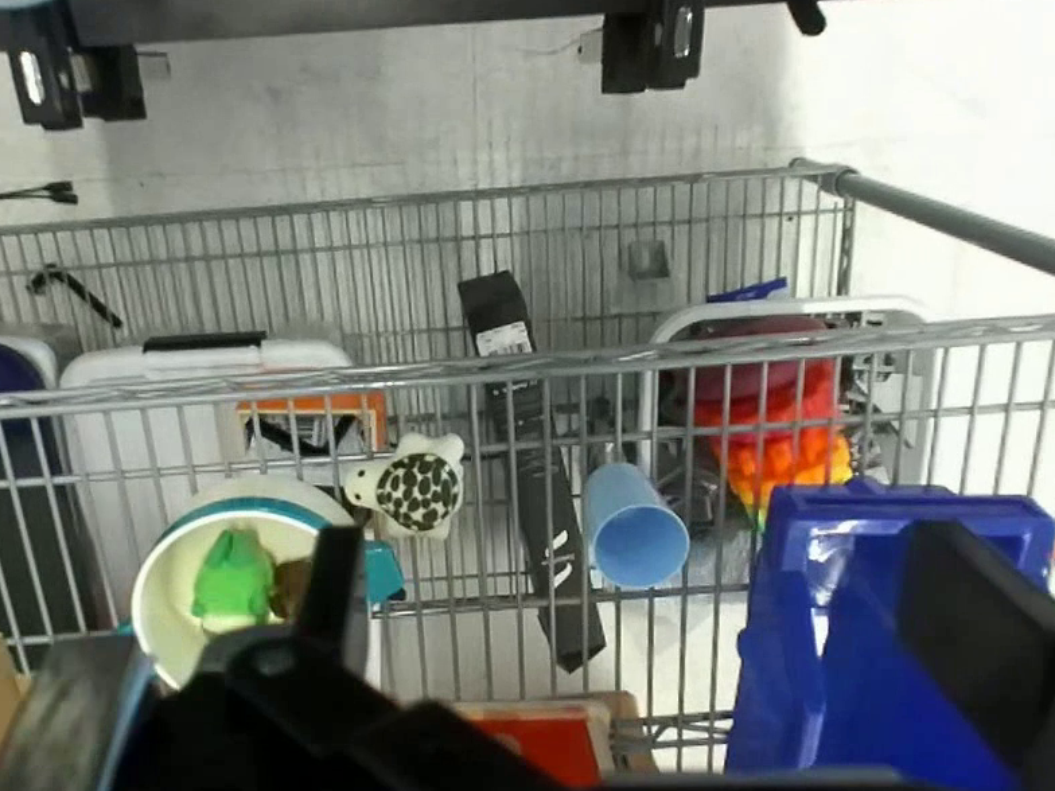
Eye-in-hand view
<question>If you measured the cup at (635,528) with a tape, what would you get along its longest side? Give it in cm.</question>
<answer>Roughly 7.6cm.</answer>
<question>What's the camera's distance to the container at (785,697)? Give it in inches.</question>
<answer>That's 19.7in.</answer>
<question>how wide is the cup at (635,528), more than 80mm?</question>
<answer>No</answer>
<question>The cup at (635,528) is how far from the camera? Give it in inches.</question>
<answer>That's 21.1in.</answer>
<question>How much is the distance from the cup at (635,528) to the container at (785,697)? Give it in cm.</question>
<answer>Around 11.4cm, point to point.</answer>
